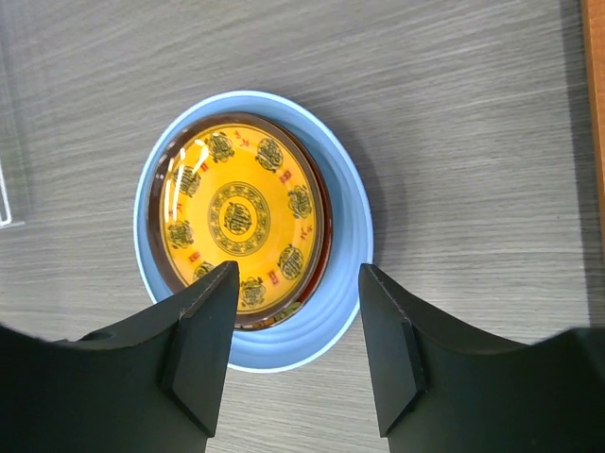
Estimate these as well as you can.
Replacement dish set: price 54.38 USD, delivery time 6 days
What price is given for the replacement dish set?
54.38 USD
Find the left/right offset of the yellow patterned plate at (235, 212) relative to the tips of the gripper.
left by 47 millimetres
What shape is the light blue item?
The light blue item is round.
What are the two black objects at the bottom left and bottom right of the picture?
The gripper's fingers
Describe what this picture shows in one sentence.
A yellow patterned dish with a brown rim sits inside a light blue plate on a grey wood-grain surface, with two black gripper fingers in front.
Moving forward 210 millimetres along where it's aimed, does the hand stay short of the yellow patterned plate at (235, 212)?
no
